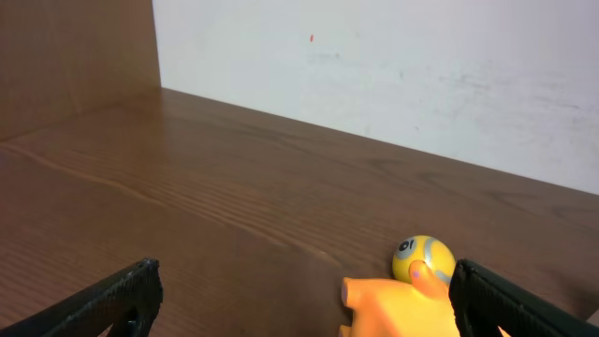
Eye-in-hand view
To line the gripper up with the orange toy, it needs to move 2.8 in to the right.
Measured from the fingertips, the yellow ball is 8.7 in away.
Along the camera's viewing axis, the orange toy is 8.4 in out.
